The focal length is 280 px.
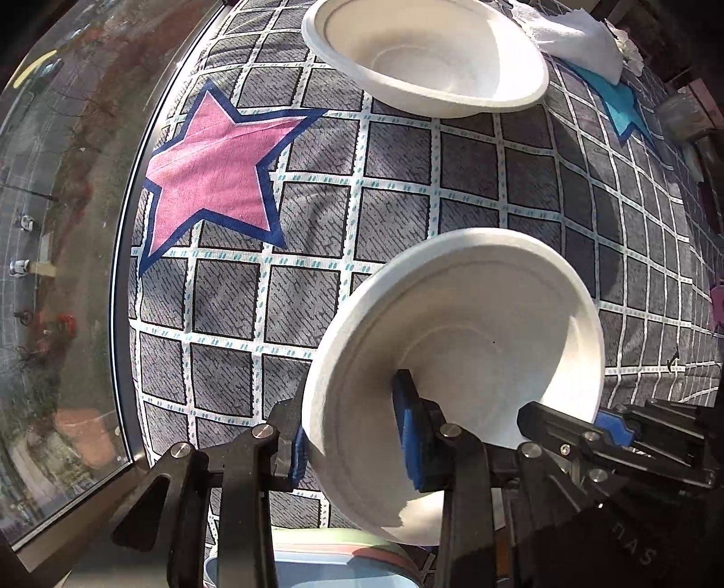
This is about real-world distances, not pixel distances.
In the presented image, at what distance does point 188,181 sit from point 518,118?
249mm

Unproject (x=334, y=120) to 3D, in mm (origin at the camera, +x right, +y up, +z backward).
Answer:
(-14, 121, -155)

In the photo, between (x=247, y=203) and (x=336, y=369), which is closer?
(x=336, y=369)

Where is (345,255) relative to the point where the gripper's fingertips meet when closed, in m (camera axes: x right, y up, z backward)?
(-0.005, 0.062, -0.026)

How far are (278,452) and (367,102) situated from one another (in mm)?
202

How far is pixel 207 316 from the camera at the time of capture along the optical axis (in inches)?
6.16

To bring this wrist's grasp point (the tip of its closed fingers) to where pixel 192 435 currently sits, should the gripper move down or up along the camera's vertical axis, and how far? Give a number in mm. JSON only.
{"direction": "down", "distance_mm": 57}

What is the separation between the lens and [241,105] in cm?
15.4

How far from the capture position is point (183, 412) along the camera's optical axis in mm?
157

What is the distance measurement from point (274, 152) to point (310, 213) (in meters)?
0.05

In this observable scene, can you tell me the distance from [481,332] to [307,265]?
0.10 meters

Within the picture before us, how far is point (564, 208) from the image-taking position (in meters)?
0.16

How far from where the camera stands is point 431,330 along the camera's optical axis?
13.1 centimetres

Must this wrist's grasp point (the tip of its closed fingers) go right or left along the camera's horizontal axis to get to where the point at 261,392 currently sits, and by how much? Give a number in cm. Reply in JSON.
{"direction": "left", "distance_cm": 5.6}

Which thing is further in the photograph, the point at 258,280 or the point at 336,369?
the point at 258,280

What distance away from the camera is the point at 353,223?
0.16 m

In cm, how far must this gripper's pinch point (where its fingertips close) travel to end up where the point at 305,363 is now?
3.9

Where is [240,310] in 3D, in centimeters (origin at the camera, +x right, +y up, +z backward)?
(-6.8, -0.4, -15.7)

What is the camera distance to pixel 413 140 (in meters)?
0.16

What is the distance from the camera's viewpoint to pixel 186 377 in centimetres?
15.7

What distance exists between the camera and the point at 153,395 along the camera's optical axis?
0.16 m

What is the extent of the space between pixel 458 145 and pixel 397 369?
0.15m

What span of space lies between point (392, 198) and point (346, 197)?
27 millimetres

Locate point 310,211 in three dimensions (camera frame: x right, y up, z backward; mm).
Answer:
(-26, 54, -156)
